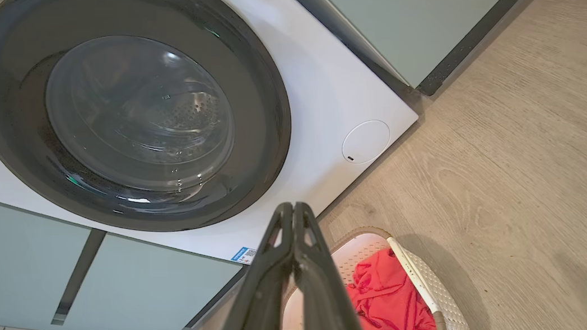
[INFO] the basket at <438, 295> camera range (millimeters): 358
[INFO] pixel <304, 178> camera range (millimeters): 641
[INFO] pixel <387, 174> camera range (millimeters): 652
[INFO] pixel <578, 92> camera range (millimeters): 421
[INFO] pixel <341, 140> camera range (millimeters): 596
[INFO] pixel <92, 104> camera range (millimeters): 457
